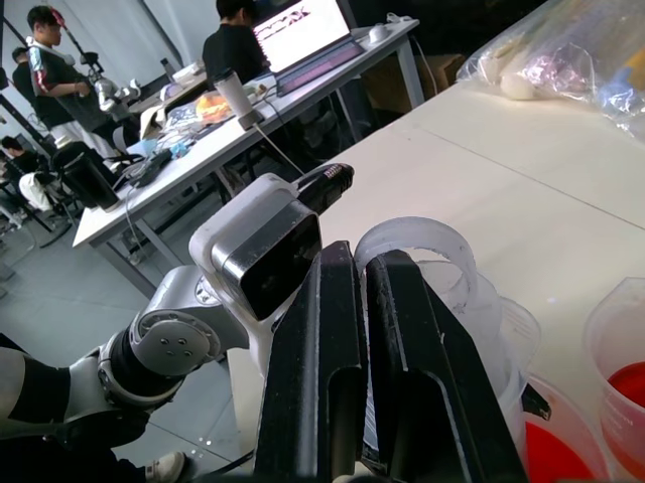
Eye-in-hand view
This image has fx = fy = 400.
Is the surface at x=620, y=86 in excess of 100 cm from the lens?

no

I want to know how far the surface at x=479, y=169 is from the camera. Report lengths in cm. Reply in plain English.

49.7 cm, roughly.

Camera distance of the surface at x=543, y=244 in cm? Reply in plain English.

I'd say 36.3 cm.

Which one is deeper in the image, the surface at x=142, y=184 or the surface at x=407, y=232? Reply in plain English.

I think the surface at x=142, y=184.

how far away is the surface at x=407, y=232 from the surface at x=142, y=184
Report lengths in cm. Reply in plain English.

139.1 cm or so.

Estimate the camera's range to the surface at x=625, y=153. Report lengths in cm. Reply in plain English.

Roughly 40.2 cm from the viewpoint.

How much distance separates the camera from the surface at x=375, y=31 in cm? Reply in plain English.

I'd estimate 145.3 cm.

